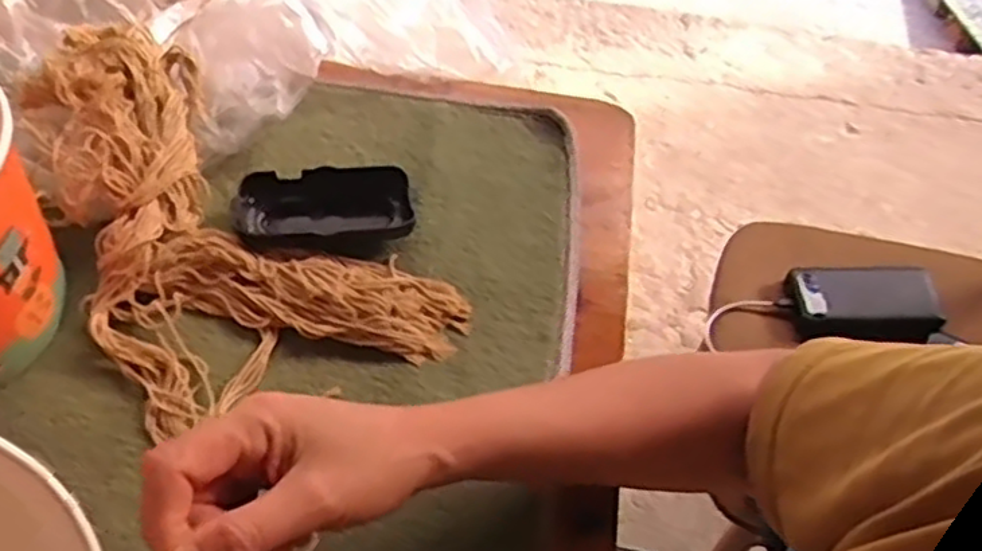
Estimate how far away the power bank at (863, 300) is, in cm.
93.2
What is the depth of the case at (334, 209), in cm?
54.6
